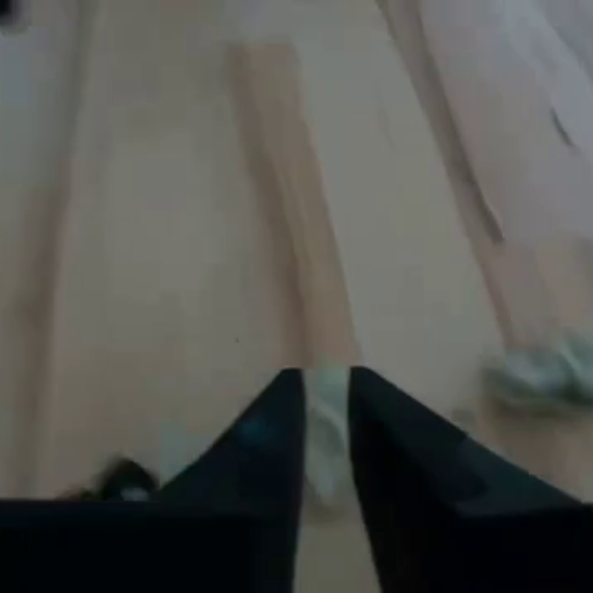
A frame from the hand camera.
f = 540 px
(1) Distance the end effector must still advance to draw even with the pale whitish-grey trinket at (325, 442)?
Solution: 2.5 centimeters.
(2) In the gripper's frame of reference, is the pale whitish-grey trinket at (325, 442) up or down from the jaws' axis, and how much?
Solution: 3.0 centimeters down.
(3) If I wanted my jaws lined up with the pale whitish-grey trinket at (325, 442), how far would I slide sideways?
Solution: 0.5 centimeters to the right.
